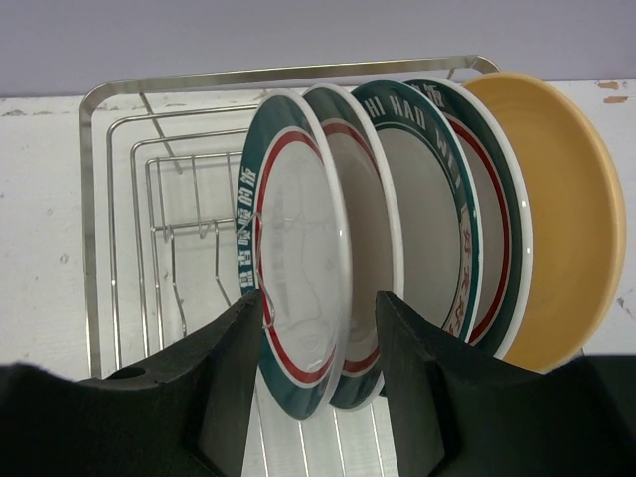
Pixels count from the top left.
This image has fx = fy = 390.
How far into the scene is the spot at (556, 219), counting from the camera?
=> About 209mm
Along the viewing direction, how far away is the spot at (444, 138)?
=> About 187mm
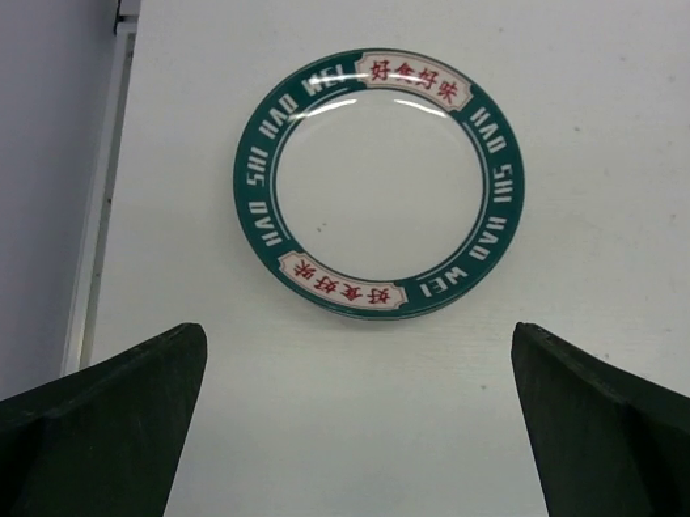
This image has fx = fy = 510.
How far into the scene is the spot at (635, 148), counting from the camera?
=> About 396mm
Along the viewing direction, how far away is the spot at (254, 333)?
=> About 371mm
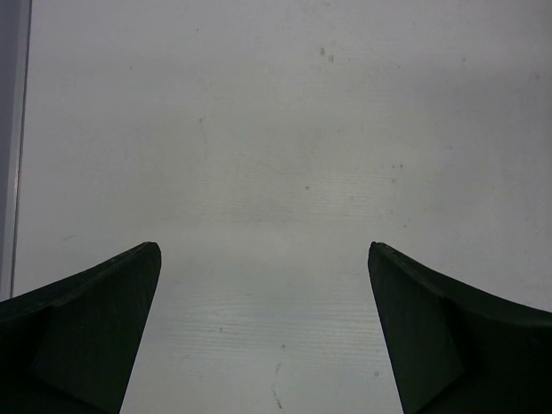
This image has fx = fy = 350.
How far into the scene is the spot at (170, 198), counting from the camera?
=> About 336mm
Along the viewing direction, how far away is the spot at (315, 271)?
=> About 330mm
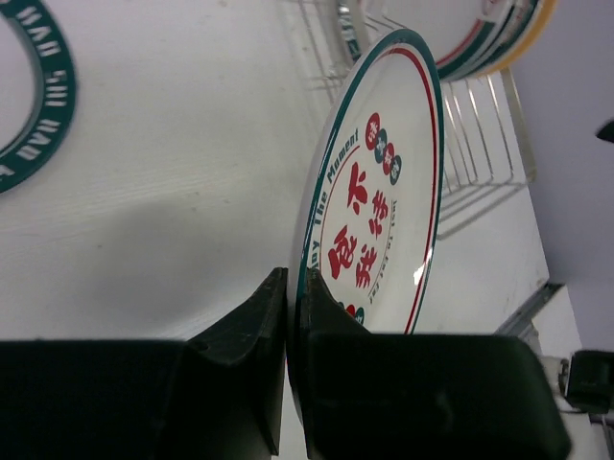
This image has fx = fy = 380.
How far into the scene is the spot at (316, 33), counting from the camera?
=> About 460mm
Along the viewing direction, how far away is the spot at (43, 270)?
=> About 271mm
